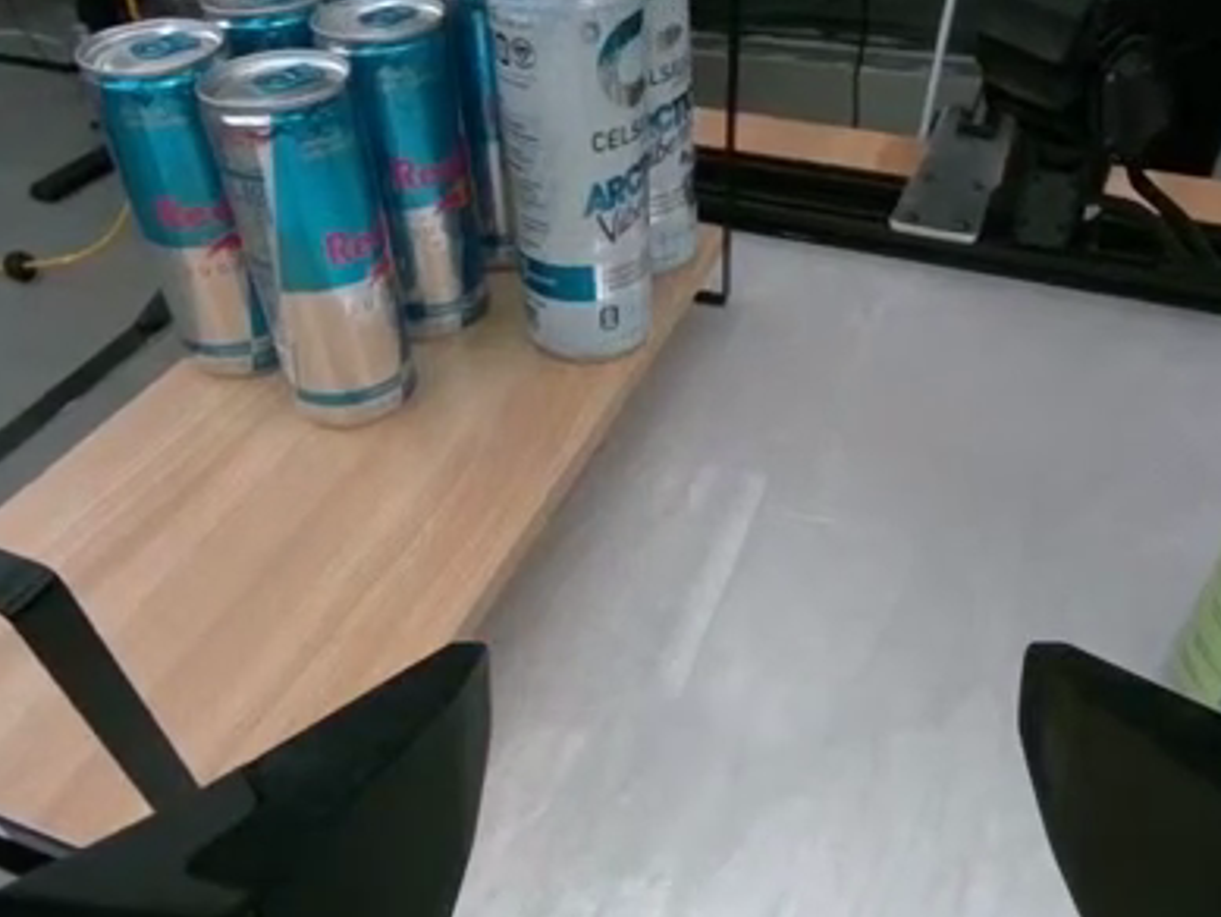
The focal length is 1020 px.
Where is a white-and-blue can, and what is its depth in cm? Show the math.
Position in the image: (258, 7)
Endpoints: (210, 18), (313, 7)
Apparent size = sqrt((313 - 210)^2 + (18 - 7)^2) = 104 px
Physical size: about 4.0 cm
Depth = focal length * physical size / apparent size = 1020 * 4.0 / 104 = 39.2 cm
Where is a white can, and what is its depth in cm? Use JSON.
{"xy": [566, 7], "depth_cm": 34.6}
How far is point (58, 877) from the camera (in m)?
0.06
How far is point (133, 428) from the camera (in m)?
0.41
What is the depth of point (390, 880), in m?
0.08
